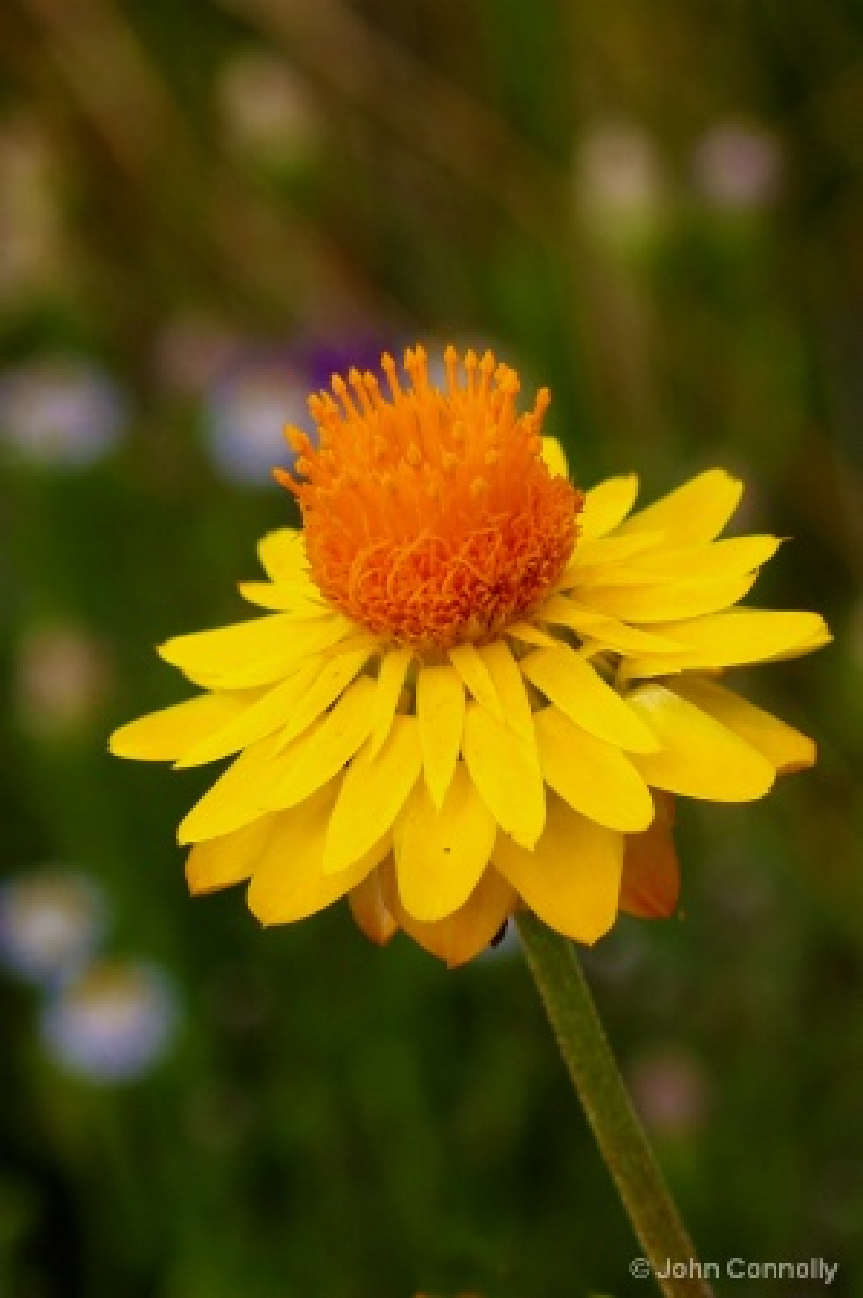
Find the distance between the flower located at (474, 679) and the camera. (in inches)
7.7 inches
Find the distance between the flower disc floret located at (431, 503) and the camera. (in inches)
7.9 inches
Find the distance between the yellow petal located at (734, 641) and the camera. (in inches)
7.7 inches
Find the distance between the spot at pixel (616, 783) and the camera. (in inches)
7.3 inches
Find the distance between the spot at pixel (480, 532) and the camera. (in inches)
7.8 inches
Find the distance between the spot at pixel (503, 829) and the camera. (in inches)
7.3 inches
